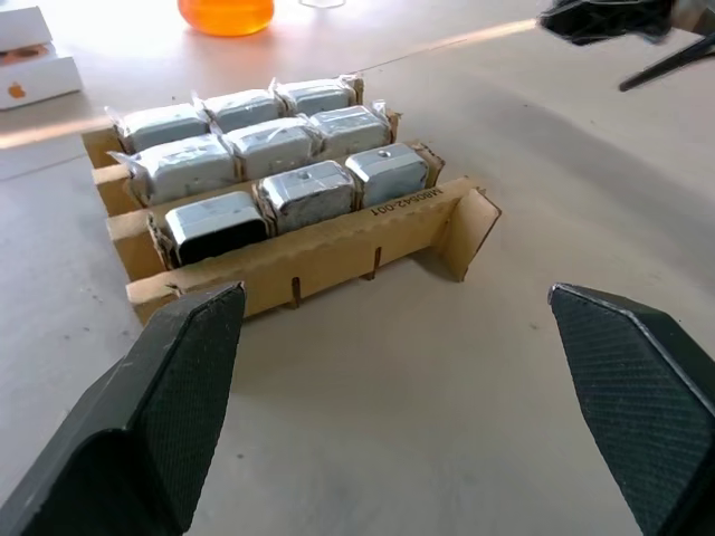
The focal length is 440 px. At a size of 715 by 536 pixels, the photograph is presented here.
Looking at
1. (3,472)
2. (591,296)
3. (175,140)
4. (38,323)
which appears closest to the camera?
(591,296)

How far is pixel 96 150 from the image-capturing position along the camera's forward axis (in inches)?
9.00

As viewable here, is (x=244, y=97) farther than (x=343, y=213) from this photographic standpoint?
Yes

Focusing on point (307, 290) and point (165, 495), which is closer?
point (165, 495)

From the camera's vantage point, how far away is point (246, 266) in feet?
0.611

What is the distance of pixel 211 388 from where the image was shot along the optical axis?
78 mm

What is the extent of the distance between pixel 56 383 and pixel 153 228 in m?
0.074

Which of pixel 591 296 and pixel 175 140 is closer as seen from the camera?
pixel 591 296

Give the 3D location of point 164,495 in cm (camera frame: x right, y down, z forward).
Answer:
(-2.8, 3.2, 6.2)

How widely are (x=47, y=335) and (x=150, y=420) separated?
6.79 inches

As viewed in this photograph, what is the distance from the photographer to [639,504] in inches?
2.74

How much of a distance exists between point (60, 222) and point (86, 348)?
3.66 inches

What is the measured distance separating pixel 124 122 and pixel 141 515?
0.230 m

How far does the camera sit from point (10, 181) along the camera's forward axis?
0.863ft

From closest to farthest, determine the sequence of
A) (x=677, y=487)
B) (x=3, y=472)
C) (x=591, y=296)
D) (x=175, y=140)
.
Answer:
(x=677, y=487) < (x=591, y=296) < (x=3, y=472) < (x=175, y=140)

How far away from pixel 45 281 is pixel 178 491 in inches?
7.64

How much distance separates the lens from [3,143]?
0.963 feet

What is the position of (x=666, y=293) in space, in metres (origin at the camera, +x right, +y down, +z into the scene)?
(0.168, 0.014, 0.239)

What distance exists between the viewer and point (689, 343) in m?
0.068

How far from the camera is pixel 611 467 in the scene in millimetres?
78

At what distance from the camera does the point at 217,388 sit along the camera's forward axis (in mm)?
81

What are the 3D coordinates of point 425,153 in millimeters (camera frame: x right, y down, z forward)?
(37, -64, 247)

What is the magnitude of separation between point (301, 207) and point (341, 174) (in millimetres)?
29
